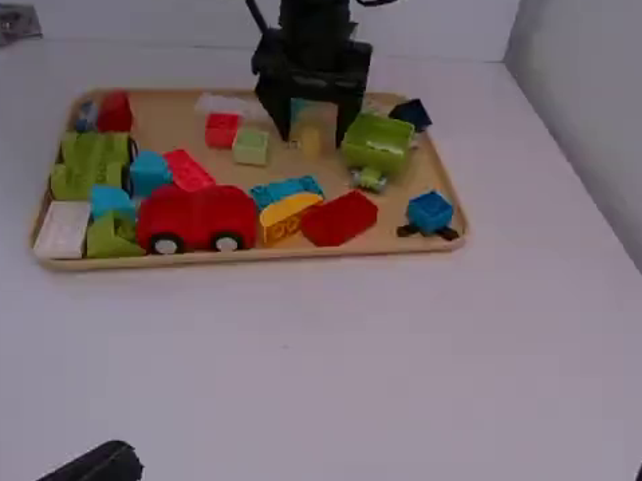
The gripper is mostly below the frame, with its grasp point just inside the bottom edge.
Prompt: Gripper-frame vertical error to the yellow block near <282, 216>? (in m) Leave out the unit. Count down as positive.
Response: 0.077

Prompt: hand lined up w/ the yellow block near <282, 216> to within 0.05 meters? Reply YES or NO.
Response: NO.

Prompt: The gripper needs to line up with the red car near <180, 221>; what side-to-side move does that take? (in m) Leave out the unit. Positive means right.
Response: -0.172

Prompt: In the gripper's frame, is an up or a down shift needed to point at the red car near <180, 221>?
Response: down

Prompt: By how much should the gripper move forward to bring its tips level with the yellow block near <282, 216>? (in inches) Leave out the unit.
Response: 13.9

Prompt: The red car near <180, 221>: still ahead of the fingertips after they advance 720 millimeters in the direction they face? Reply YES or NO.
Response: NO.

